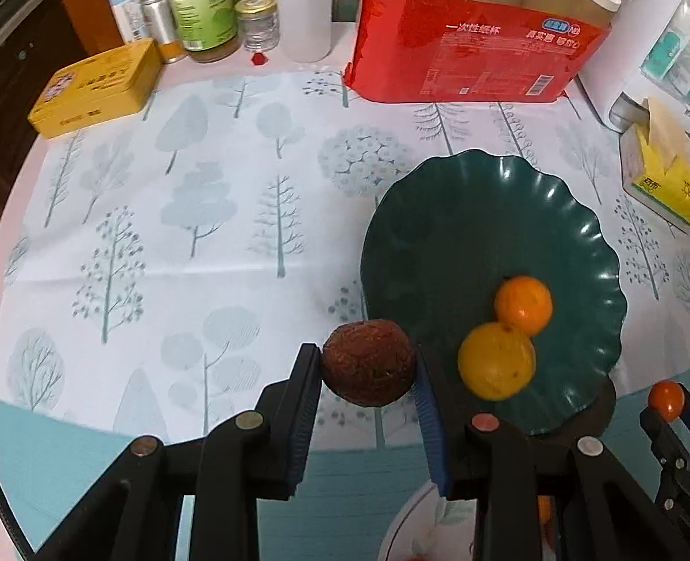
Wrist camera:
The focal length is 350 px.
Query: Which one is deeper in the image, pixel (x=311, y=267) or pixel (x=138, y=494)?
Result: pixel (x=311, y=267)
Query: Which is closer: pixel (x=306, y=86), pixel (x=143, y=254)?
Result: pixel (x=143, y=254)
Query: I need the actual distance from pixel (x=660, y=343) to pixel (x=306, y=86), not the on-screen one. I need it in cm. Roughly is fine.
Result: 48
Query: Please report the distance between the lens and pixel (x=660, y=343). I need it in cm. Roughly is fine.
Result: 26
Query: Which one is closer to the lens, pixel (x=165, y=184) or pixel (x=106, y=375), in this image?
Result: pixel (x=106, y=375)
